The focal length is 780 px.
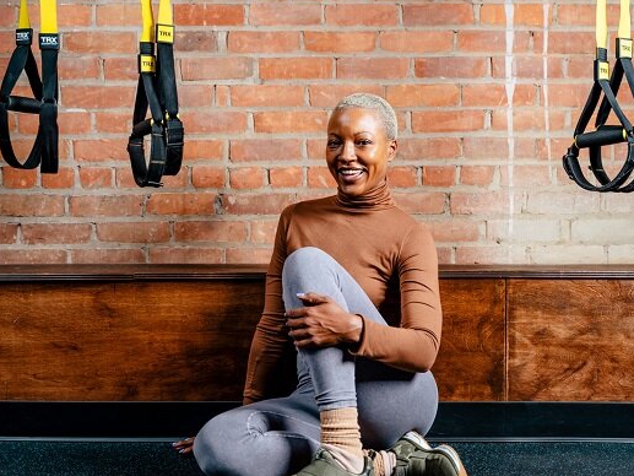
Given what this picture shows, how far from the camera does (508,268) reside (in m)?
2.40

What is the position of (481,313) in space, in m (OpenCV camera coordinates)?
(0.49, 0.23, 2.33)

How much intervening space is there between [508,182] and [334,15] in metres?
0.79

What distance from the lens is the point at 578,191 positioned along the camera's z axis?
101 inches

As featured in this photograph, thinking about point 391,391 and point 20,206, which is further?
point 20,206

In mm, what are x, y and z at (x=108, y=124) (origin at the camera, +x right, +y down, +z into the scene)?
(-686, -374, 2613)

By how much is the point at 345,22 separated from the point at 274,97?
0.34 metres

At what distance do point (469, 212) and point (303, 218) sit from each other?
720 mm

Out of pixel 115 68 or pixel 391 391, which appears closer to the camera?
pixel 391 391

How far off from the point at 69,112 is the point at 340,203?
3.55ft

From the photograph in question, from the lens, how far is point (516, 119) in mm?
2550

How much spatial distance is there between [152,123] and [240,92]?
2.20ft

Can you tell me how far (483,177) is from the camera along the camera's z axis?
2562mm

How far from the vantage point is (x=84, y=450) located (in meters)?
2.32

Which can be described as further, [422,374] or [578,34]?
[578,34]

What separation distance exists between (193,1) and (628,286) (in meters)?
1.64

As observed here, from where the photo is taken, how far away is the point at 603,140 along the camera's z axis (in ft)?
6.82

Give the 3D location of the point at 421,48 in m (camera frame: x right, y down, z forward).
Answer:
(0.34, -0.62, 2.56)

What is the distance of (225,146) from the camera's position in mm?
2604

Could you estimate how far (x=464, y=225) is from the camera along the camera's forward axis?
2568 mm

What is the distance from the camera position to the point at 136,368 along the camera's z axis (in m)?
2.39
